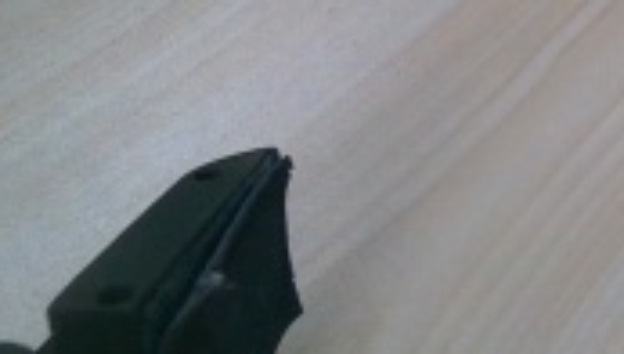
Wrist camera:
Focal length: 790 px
- Compute the norm of the vector from the spot at pixel (614, 9) to the spot at pixel (1, 236). Report lengths in mm.
= 150
- Give the depth of the spot at pixel (564, 218) relative to the camera. Report lengths in mm.
= 171
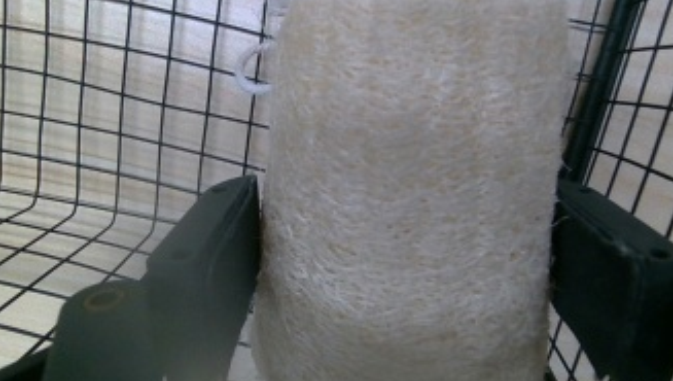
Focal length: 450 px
- Compute the norm of the vector from the spot at pixel (225, 237) to the spot at pixel (655, 338). Report lengths in mm.
= 70
- Give the depth of the spot at pixel (184, 62) relative to the camera. Report lengths in mm.
= 134
